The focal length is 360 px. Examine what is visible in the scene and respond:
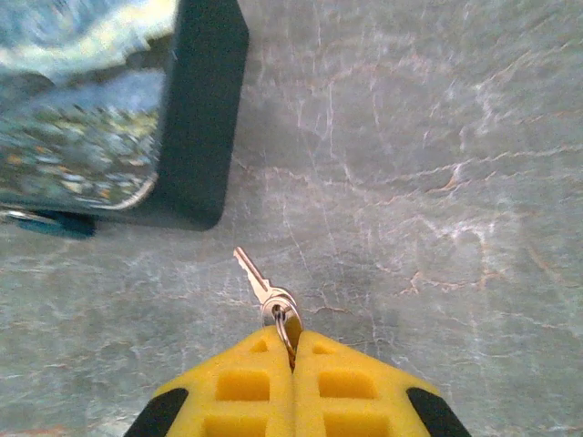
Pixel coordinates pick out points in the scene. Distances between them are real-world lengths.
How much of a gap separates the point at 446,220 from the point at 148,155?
0.447 ft

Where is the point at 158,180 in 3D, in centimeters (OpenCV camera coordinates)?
(-4.5, -1.2, 11.9)

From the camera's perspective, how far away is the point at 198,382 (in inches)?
2.63

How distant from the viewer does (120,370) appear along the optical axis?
0.597 ft

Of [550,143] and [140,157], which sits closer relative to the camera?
[140,157]

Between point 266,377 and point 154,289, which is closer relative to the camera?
point 266,377

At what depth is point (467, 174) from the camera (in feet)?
0.573

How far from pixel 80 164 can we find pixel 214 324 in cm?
9.9

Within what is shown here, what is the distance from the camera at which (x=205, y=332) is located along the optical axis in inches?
7.07

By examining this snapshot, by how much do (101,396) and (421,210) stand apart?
188mm

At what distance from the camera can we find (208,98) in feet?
0.497

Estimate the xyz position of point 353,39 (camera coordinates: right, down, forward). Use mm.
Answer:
(32, -97, 195)

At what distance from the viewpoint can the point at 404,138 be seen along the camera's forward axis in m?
0.182

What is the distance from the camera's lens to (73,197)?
118 millimetres

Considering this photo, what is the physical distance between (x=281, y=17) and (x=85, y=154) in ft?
0.457

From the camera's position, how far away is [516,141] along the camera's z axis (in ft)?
0.571

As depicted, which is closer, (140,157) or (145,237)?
(140,157)

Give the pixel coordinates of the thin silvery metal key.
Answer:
[253, 276]
